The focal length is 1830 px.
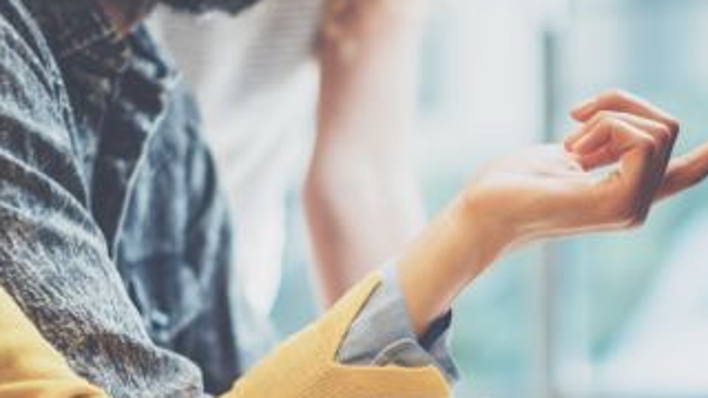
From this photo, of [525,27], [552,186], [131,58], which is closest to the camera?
[552,186]

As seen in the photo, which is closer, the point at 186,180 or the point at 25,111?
the point at 25,111

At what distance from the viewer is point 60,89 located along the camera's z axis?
59.4 inches

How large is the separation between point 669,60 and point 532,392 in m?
0.90

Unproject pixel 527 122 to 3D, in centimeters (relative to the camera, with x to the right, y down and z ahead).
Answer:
(37, -16, 386)

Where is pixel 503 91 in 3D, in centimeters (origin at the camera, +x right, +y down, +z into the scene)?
(32, -23, 391)

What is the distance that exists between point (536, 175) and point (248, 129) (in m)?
1.43

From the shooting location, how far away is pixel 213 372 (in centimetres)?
187

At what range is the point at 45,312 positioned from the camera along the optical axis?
1.29 metres

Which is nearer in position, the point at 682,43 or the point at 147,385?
the point at 147,385

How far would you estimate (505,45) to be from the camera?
3.88 meters

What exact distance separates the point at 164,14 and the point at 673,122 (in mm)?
1388

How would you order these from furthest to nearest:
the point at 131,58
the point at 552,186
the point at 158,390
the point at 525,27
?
the point at 525,27 > the point at 131,58 > the point at 158,390 > the point at 552,186

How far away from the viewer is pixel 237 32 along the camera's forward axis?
2609 mm

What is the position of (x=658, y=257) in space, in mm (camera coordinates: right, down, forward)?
(700, 134, 4188)

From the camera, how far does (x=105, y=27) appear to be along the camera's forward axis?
165 centimetres

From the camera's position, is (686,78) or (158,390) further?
(686,78)

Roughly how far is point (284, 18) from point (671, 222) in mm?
1770

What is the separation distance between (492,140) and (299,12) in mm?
1318

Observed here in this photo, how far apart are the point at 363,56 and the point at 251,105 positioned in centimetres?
28

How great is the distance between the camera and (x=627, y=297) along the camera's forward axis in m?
4.08

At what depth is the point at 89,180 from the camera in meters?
1.62

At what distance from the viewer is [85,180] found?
4.90ft
